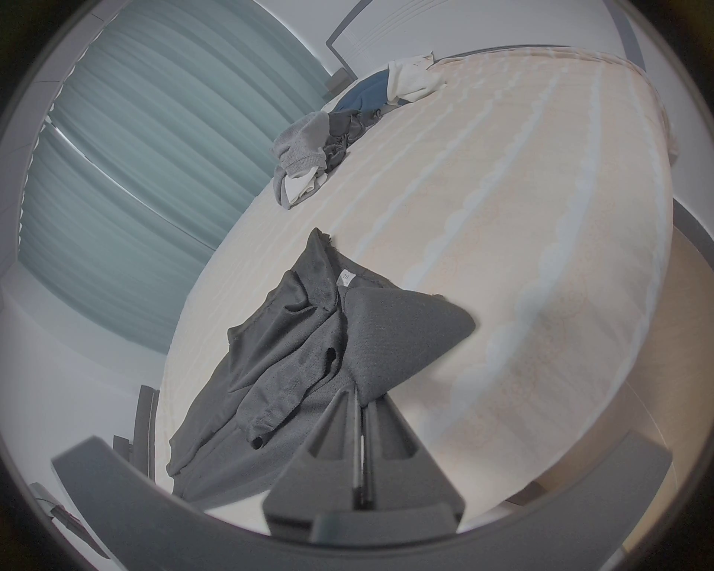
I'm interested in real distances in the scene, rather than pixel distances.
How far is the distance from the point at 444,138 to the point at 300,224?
0.262 m

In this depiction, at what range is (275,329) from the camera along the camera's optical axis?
0.182 m

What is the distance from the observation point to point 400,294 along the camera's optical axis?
0.120 metres

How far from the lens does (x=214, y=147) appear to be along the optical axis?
1.009 meters

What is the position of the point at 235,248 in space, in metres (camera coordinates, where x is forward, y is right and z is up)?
(0.635, -0.447, 0.137)

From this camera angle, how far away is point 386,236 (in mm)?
179

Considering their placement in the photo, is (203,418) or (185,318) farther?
(185,318)

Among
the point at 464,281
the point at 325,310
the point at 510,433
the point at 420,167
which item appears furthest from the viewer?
the point at 420,167

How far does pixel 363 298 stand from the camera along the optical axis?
0.437ft

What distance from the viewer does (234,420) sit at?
0.177 meters

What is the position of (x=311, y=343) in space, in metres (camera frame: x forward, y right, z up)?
(0.156, -0.038, -0.048)

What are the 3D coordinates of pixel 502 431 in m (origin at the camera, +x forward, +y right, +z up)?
(0.067, 0.072, -0.072)

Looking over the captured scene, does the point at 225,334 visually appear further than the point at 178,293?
No

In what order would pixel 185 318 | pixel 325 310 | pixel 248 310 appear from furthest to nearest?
1. pixel 185 318
2. pixel 248 310
3. pixel 325 310

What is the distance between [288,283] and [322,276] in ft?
0.169

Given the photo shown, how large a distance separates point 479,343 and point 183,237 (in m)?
1.945

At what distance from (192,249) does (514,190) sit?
1.970 m

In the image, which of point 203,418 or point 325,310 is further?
point 203,418

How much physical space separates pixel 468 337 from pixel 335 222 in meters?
0.213

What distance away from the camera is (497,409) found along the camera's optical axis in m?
0.073

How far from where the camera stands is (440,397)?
0.093m

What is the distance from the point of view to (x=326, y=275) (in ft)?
0.597

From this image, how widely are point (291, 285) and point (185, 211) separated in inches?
66.66
